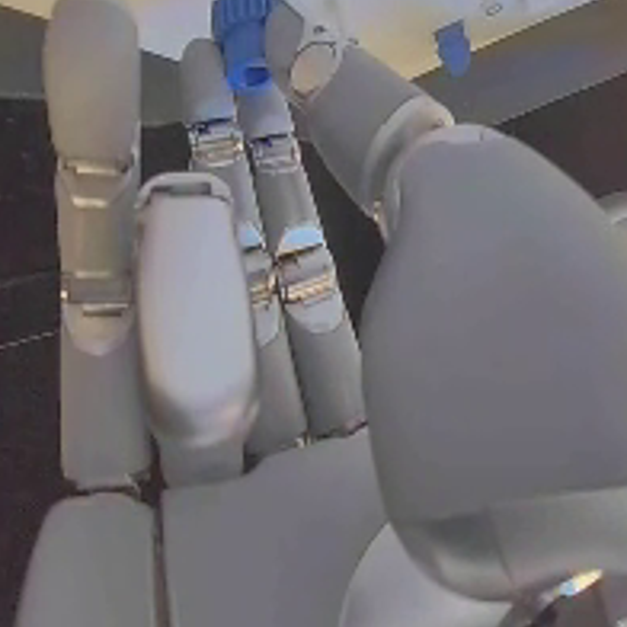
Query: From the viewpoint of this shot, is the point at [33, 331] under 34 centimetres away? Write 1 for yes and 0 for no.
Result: 0
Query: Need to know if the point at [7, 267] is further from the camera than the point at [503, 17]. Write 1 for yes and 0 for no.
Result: 1
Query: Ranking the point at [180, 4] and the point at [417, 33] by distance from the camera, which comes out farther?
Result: It's the point at [417, 33].
